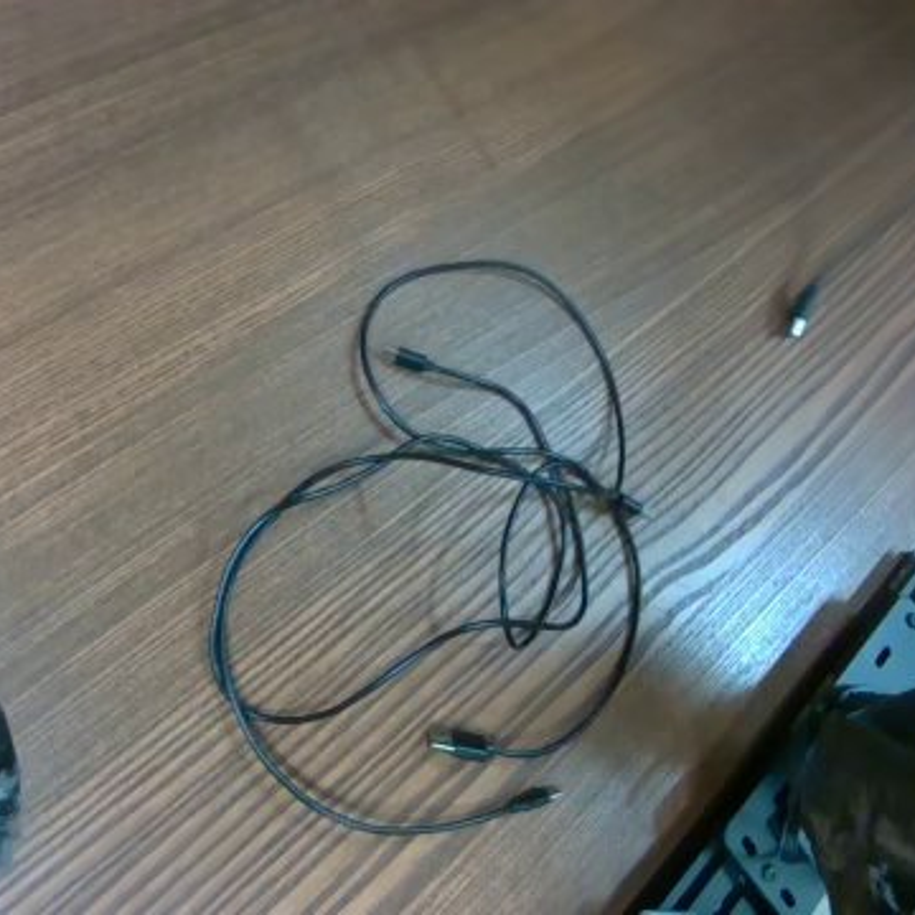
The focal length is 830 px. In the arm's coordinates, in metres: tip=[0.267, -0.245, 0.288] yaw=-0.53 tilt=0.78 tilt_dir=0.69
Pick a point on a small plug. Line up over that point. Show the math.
Small plug: at (466, 745)
Where the gripper would land: (202, 695)
Gap right in the picture ≈ 0.128 m
Gap up in the picture ≈ -0.023 m
Picture right, in the arm's axes = (cos(yaw), sin(yaw)) = (cos(-0.53), sin(-0.53)) = (0.863, -0.506)
Picture up, in the arm's axes = (-sin(yaw), cos(yaw)) = (0.506, 0.863)
Move = gap right × picture right + gap up × picture up = 0.128 × (0.863, -0.506) + (-0.023) × (0.506, 0.863) = (0.099, -0.085) m
Target = tip + move = (0.267, -0.245) + (0.099, -0.085) = (0.366, -0.330) m
Distance to move = √(0.099² + (-0.085)²) = 0.130 m
Already lined up (within 0.02 m)? 0.130 ≥ 0.02, so no
